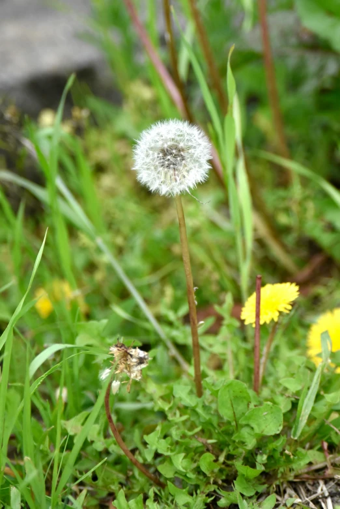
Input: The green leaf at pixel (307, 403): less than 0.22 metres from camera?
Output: No.
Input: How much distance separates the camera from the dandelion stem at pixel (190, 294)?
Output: 0.420 metres.
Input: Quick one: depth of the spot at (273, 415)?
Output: 0.419 metres.
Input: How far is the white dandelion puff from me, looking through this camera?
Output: 0.399 metres.
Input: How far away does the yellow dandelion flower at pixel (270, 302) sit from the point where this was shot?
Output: 0.444 metres.
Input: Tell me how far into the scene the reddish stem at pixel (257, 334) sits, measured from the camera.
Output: 0.430 metres.
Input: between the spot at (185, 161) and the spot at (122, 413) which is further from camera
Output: The spot at (122, 413).
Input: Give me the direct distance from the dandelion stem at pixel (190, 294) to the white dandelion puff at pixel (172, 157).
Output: 0.080 metres.
